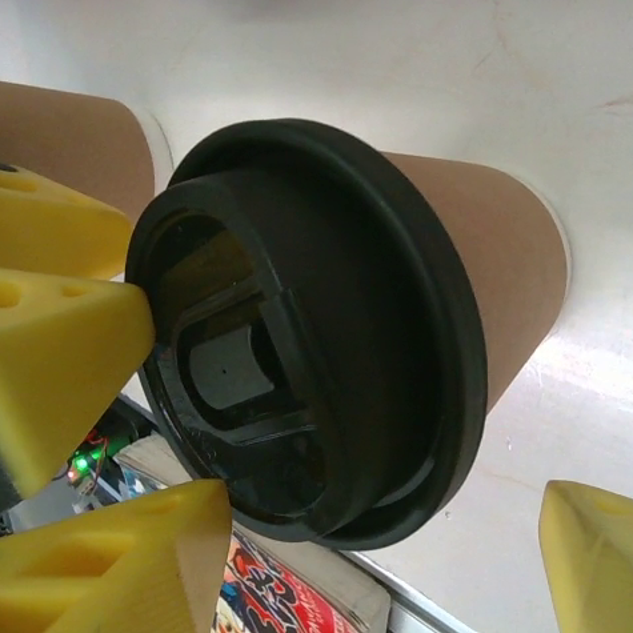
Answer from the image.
am i left of the black lid
no
Along the gripper frame's vertical axis, how far is the black lid from where the gripper points?
Move 1.2 inches up.
